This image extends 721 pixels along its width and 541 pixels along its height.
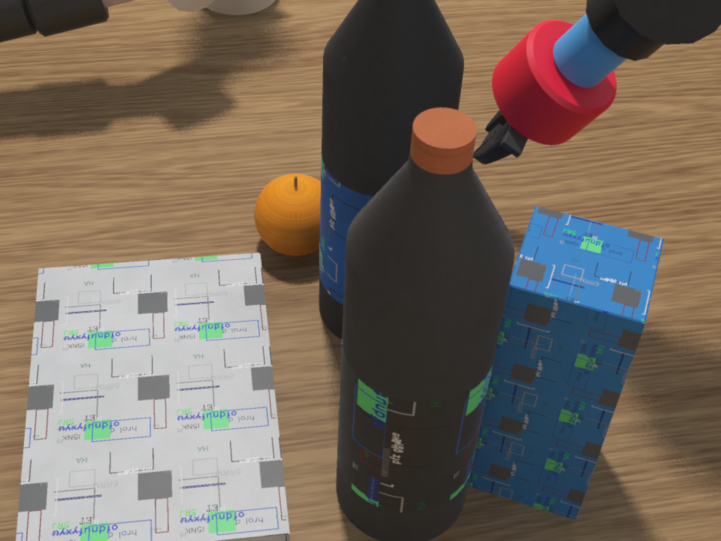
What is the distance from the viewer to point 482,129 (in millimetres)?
1000

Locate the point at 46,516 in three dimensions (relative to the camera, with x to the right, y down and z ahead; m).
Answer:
(-0.197, 0.155, 0.687)

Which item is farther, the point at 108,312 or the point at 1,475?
the point at 108,312

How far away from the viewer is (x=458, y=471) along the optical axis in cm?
66.6

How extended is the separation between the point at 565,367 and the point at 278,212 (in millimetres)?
300

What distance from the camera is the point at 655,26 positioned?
0.66 m

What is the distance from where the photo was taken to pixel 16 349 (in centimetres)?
80.5

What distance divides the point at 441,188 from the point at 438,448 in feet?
0.60

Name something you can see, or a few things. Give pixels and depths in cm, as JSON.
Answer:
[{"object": "box", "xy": [562, 358], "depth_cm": 61.8}]

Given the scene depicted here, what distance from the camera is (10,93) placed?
1.01 m

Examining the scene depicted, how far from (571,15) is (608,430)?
52.2 centimetres

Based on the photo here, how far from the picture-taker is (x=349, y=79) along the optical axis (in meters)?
0.65

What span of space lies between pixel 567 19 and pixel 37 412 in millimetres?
682

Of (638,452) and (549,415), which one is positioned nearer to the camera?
(549,415)

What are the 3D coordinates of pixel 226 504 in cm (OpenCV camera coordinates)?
(-8.6, 15.0, 69.8)

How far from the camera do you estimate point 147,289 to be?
2.692 feet

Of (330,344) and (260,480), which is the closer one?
(260,480)

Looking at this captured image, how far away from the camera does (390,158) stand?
2.233 ft
